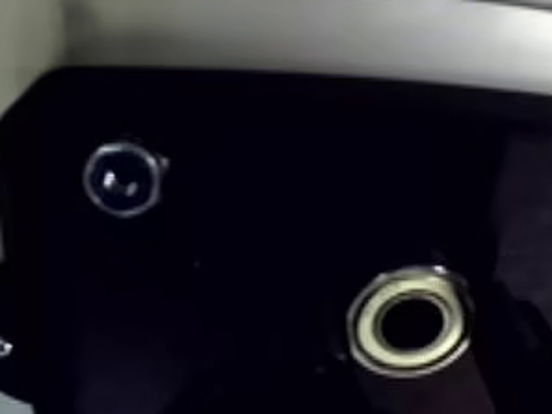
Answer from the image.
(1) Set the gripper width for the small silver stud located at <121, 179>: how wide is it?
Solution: about 1.7cm
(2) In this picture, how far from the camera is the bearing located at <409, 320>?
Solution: about 17.7cm
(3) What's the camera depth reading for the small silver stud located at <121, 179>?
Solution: about 15.4cm
